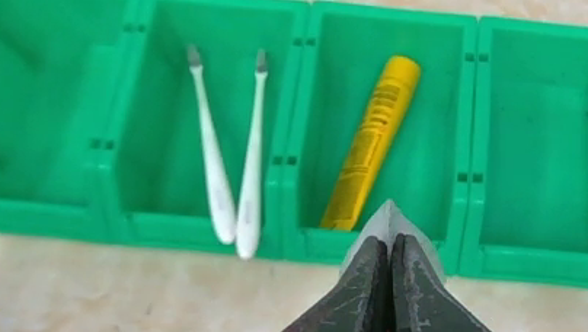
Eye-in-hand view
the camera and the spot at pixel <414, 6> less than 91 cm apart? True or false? true
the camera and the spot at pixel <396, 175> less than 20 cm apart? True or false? false
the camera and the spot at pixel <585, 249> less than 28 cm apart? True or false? false
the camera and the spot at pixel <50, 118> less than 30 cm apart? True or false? false
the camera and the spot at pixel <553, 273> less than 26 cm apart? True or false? false
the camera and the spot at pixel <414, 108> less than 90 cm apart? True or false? true
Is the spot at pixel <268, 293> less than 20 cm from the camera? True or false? false
